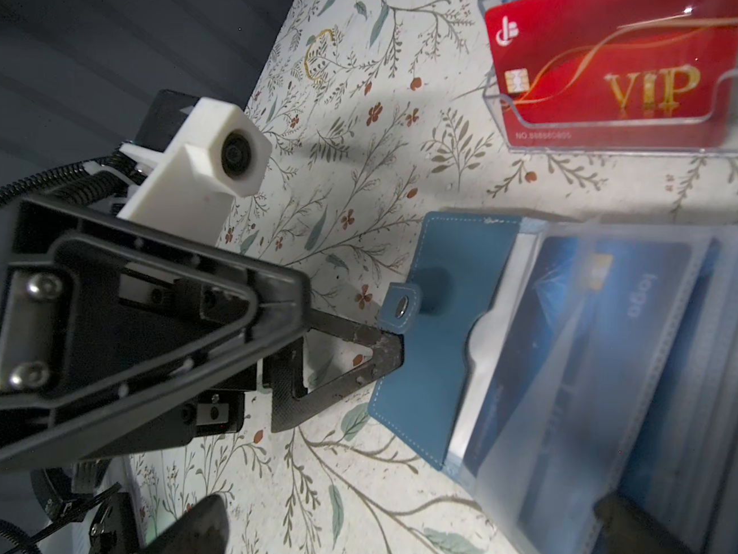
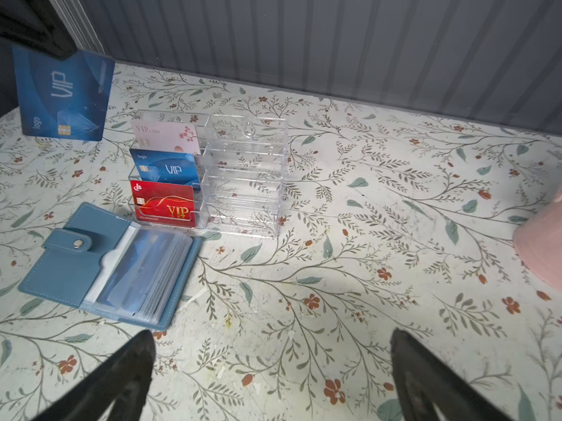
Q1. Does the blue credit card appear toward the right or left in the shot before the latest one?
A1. right

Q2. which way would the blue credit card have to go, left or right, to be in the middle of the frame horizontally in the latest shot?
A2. right

